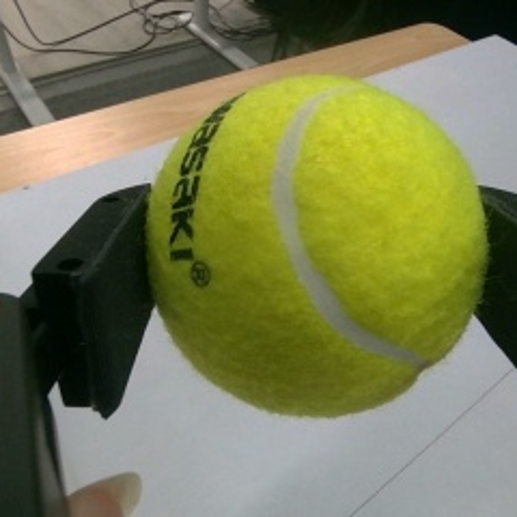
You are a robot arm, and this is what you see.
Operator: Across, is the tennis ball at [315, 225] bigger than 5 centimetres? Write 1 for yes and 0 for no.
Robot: 1
